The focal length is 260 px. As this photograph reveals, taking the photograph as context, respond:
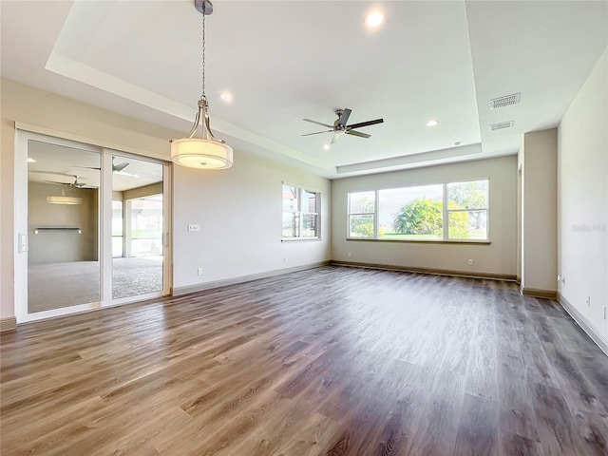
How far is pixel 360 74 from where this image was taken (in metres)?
3.12

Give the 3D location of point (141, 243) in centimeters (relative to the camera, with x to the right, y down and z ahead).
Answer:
(-293, 28, 475)

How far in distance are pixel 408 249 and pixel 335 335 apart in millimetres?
5114

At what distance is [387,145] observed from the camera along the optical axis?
5.74 metres

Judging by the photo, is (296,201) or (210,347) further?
(296,201)

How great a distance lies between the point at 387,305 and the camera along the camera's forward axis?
401 cm

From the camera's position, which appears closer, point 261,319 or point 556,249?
point 261,319

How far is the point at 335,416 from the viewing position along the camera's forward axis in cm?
163

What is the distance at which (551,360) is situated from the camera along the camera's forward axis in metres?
2.33

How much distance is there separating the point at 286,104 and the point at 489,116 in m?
2.96

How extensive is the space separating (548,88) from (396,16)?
2.18m

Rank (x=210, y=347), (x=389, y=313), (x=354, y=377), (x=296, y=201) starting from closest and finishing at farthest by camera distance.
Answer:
1. (x=354, y=377)
2. (x=210, y=347)
3. (x=389, y=313)
4. (x=296, y=201)

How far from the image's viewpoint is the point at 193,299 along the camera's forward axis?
431 centimetres

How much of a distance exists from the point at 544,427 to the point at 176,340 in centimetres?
298

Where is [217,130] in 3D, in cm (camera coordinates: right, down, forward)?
(-148, -166, 449)

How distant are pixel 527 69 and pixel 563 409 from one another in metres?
2.99

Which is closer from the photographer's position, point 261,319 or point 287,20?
point 287,20

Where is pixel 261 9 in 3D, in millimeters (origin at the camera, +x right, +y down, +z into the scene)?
(-354, -1824, 2205)

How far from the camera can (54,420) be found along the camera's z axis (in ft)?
5.19

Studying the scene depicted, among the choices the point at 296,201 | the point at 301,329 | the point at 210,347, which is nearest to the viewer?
the point at 210,347

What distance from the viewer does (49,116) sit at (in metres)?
3.26

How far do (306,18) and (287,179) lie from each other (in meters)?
4.74

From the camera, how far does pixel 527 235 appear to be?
4.43 meters
